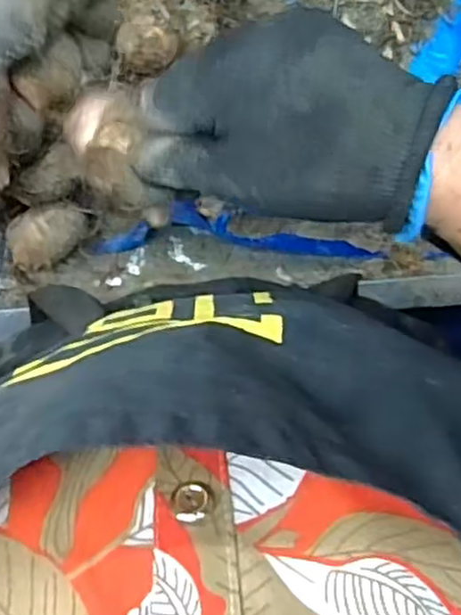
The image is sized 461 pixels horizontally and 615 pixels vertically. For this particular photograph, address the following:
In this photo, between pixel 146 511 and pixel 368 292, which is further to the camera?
pixel 368 292

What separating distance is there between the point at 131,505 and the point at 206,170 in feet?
0.415

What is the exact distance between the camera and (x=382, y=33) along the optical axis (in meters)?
0.437

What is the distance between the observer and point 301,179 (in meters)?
0.246

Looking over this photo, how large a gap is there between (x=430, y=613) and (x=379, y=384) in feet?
0.236

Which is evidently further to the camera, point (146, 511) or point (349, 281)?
point (349, 281)

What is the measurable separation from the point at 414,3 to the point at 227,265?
20.6cm

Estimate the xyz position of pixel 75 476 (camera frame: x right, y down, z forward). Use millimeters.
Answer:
(-46, 50, 214)

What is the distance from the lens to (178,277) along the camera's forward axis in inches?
17.98

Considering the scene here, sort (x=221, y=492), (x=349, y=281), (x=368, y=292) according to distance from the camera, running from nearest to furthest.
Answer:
1. (x=221, y=492)
2. (x=349, y=281)
3. (x=368, y=292)

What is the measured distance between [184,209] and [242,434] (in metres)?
0.274

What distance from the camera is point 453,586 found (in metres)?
0.182

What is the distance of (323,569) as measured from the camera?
188 millimetres

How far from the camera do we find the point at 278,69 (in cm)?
23.0

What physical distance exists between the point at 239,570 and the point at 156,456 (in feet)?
0.153

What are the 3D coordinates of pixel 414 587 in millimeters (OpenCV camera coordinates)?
(46, 69, 180)

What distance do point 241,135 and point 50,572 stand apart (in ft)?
0.491

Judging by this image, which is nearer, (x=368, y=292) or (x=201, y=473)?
(x=201, y=473)

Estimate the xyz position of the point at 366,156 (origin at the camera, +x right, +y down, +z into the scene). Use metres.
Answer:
(0.046, -0.052, 0.237)

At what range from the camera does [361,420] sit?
0.213 m

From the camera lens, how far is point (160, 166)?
0.274 meters

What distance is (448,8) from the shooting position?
43.9cm

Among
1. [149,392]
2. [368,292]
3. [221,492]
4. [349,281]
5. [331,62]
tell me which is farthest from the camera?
[368,292]
